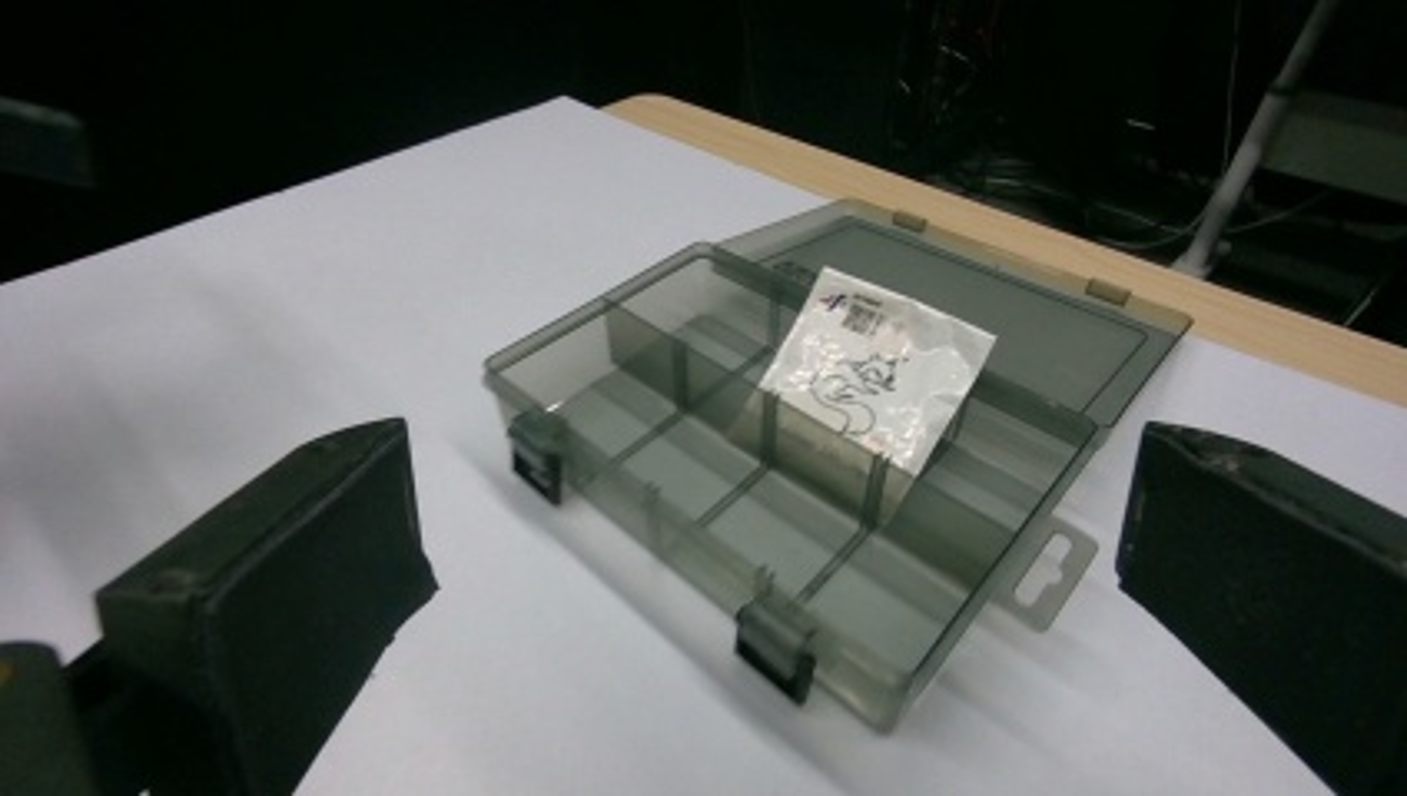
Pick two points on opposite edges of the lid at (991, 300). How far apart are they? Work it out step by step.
Actual span ≈ 19.7 cm
Opposite edges: (805, 213), (1151, 374)
Span in the image = √((1151 - 805)² + (374 - 213)²) = 382 px
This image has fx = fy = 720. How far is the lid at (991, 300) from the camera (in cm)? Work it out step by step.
Distance from the camera = focal length × actual span / span in the image = 720 × 19.7 / 382 = 37.1 cm
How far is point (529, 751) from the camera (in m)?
0.215
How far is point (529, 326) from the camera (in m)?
0.373
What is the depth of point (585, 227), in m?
0.450
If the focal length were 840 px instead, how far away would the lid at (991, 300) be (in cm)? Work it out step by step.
Distance from the camera = focal length × actual span / span in the image = 840 × 19.7 / 382 = 43.3 cm
